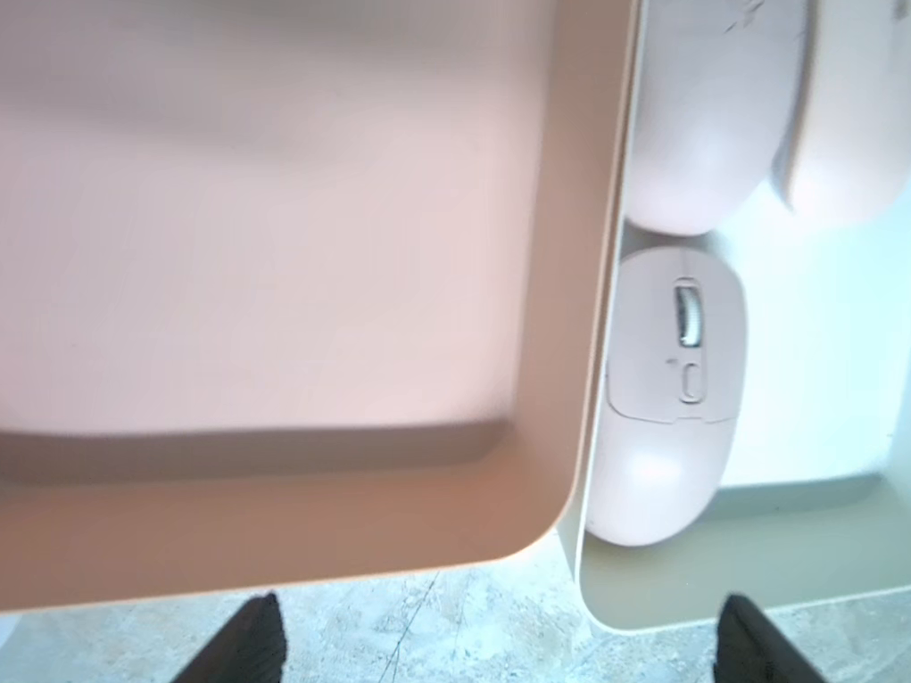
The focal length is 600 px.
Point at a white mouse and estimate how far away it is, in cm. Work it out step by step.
Position in the image: (677, 325)
Endpoints: (652, 542), (690, 249)
Size in the image = √((690 - 652)² + (542 - 249)²) = 295 px
Physical size ≈ 10.6 cm
Distance from the camera = focal length × physical size / size in the image = 600 × 10.6 / 295 = 21.6 cm
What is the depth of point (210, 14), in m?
0.170
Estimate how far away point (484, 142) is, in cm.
20.0
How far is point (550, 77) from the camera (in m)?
0.201
